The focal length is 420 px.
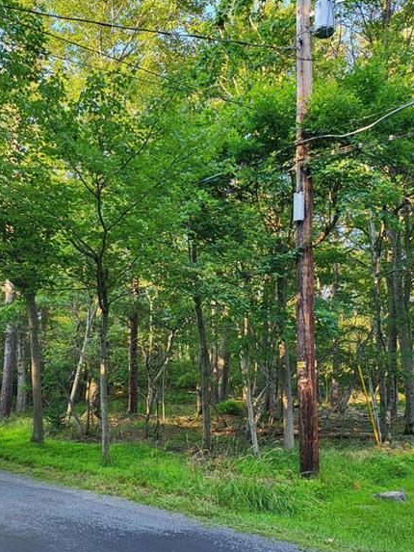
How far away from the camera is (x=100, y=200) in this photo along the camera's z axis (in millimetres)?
6230

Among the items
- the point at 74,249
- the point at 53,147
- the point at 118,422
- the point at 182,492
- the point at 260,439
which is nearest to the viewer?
the point at 182,492

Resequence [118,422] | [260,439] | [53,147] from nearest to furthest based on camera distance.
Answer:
[53,147], [260,439], [118,422]

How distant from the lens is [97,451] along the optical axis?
759 centimetres

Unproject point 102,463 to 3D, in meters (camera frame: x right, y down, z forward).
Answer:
(-1.72, 3.09, 6.53)

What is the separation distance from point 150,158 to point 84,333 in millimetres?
6547

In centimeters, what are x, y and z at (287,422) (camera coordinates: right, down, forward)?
(155, 285, 800)

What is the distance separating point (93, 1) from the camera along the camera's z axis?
1157 cm

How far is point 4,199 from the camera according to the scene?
6.77 metres

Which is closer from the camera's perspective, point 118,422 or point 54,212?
point 54,212

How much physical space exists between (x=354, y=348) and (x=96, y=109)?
893 cm

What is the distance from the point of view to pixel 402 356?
10746 mm

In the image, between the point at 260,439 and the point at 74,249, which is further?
the point at 260,439

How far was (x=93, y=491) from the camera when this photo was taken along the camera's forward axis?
5.30 m

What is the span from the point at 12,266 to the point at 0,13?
3.83 m

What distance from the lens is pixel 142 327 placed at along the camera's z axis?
35.8 ft

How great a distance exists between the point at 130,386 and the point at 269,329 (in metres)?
6.34

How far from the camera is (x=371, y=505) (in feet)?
16.2

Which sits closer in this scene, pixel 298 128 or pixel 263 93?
pixel 298 128

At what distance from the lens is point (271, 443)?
869cm

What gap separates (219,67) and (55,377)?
8.52 meters

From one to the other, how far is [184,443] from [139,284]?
3.92 meters

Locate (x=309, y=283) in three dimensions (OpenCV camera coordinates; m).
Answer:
(1.48, 0.12, 6.16)
